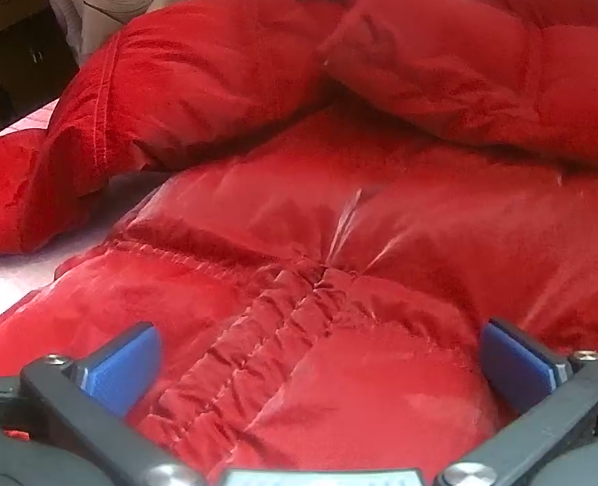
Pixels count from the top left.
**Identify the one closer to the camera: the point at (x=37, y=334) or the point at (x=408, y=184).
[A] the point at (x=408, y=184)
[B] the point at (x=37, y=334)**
B

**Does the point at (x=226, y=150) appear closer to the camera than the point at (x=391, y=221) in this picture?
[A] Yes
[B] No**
B

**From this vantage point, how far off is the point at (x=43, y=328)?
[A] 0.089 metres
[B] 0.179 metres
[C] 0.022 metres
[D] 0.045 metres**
B

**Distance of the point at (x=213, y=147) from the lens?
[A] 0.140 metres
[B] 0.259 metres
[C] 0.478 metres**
B

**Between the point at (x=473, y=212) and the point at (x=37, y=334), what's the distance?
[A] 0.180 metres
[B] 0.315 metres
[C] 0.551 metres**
A

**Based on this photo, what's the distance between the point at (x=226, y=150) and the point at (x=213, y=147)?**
0.007 metres.

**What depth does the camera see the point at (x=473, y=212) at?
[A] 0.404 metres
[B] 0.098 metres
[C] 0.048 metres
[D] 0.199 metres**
D

